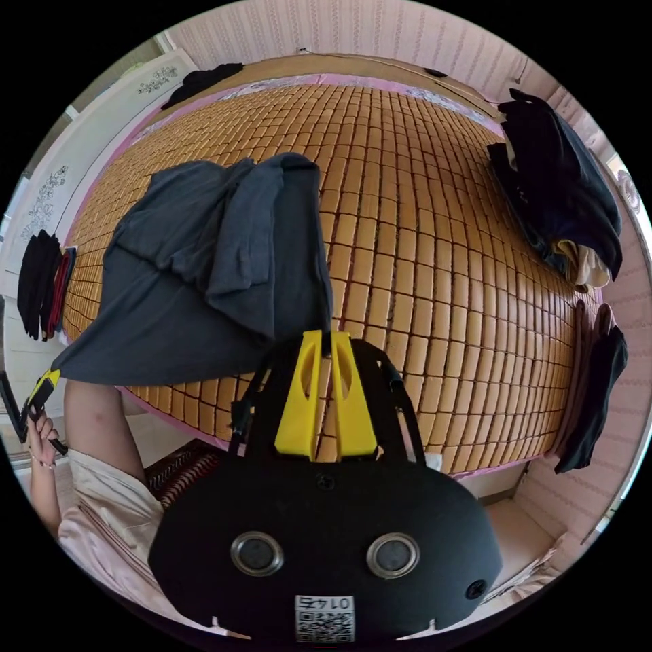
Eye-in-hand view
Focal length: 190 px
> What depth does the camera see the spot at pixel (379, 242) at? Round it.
Approximately 19 centimeters.
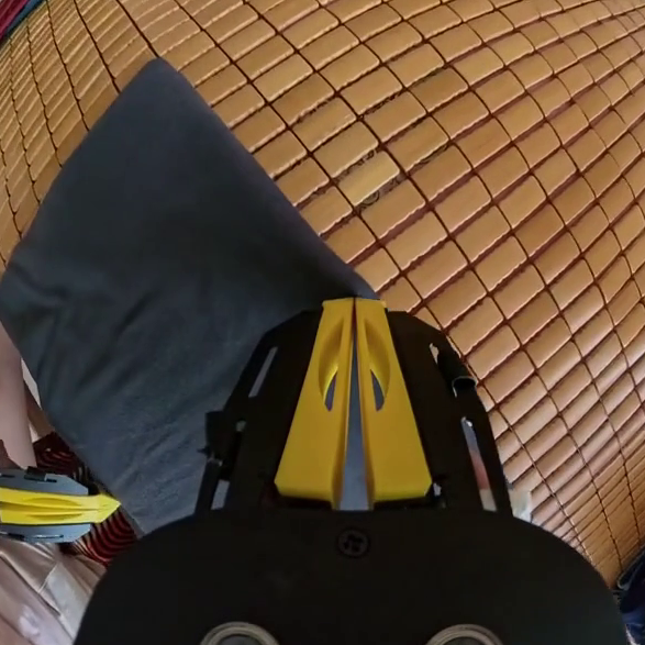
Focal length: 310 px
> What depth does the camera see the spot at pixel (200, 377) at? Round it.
Approximately 19 centimeters.
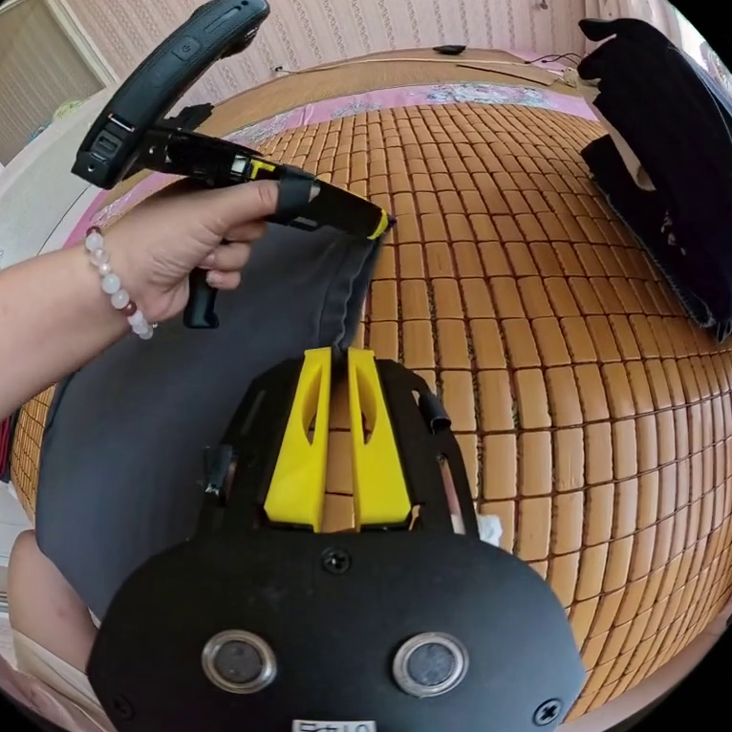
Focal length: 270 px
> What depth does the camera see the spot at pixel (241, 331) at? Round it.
Approximately 21 centimeters.
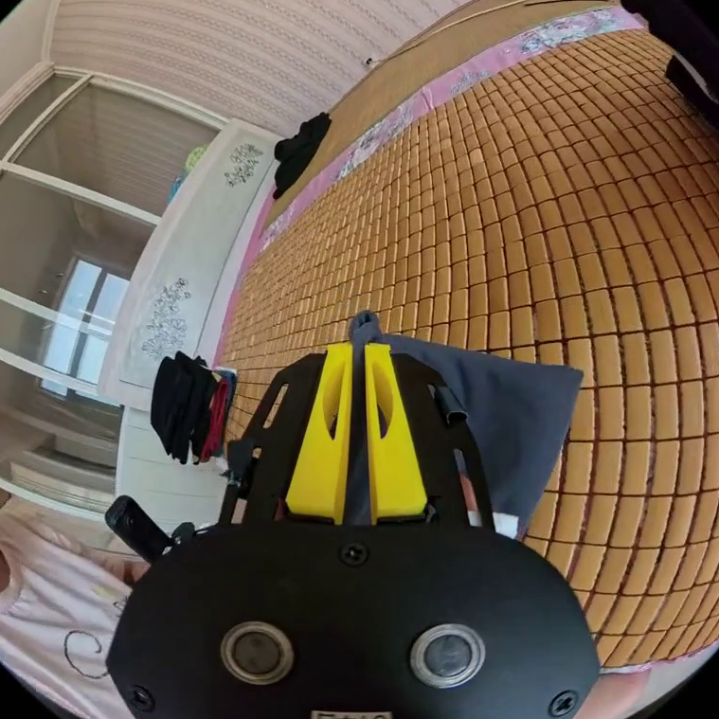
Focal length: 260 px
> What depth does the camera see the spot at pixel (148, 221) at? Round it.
Approximately 104 centimeters.
